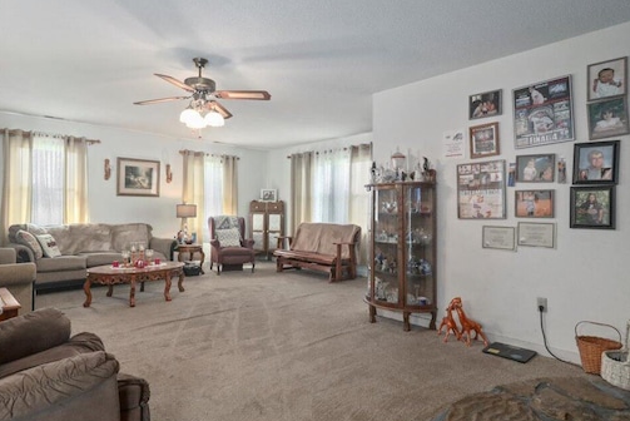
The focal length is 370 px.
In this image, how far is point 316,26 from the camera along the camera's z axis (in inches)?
112

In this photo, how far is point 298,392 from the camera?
2.30m

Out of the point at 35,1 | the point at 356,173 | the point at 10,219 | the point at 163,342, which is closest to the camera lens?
the point at 35,1

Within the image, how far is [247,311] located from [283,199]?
4428 mm

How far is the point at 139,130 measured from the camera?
6.54 metres

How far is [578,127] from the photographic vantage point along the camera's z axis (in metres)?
3.00

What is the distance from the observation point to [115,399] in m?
1.30

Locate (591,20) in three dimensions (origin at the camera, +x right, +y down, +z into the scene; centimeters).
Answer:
(193, -133, 281)

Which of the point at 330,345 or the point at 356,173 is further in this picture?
the point at 356,173

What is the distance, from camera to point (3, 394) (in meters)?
1.07

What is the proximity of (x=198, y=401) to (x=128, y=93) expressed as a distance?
12.1 feet

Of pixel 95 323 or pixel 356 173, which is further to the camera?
pixel 356 173

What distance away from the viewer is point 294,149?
809cm

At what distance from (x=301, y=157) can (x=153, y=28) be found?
5.07 metres

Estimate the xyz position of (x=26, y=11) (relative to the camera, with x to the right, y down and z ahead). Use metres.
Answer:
(-2.01, -1.38, 2.54)

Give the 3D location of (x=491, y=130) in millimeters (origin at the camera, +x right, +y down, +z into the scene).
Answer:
(1551, -697, 3446)

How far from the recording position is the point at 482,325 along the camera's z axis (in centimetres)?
345

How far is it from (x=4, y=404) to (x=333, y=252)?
5615 millimetres

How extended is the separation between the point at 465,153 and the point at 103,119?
5.25 metres

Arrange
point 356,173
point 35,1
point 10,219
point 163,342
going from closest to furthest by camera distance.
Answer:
point 35,1, point 163,342, point 10,219, point 356,173

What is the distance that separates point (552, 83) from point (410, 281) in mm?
2060

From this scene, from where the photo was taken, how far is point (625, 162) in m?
2.81

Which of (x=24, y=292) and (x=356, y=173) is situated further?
(x=356, y=173)
